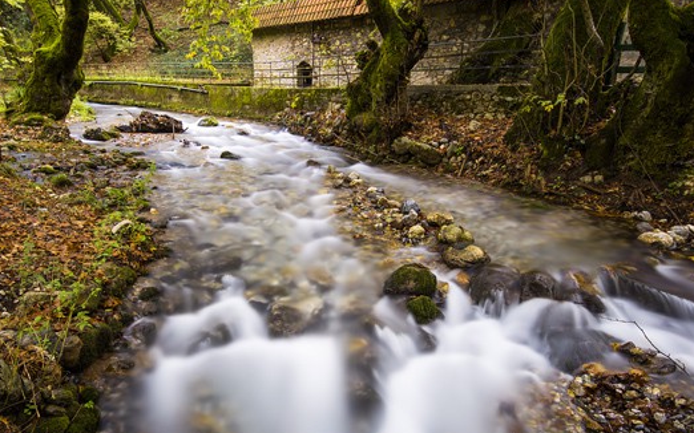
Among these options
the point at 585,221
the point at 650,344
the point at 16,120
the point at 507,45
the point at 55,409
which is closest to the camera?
the point at 55,409

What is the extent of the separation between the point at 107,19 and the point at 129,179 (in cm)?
2649

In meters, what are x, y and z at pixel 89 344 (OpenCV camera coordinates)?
(-2.06, 1.03, 3.18)

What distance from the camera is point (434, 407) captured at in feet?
11.7

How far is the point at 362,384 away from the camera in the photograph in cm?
362

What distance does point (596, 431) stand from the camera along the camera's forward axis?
309cm

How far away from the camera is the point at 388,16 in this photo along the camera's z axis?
33.0 ft

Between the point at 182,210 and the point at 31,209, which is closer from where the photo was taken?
the point at 31,209

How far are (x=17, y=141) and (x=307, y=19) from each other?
43.1 ft

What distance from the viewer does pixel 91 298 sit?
3.56 m

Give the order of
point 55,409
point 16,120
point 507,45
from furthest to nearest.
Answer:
point 507,45, point 16,120, point 55,409

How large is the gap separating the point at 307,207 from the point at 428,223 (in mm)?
2152

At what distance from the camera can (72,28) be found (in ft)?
31.6

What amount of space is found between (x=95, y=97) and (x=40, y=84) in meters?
15.6

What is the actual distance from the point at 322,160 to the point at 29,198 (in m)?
6.60

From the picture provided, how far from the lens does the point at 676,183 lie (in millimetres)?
6589

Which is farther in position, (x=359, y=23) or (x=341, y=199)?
(x=359, y=23)

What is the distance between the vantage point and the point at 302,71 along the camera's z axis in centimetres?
1992

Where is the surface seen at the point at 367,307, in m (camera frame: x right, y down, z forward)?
(0.20, 0.97, 4.50)

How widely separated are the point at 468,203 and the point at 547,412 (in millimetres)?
4597

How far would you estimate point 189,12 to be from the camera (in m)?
7.88

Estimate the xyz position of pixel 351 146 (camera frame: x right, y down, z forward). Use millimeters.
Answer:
(67, -1813, 11591)
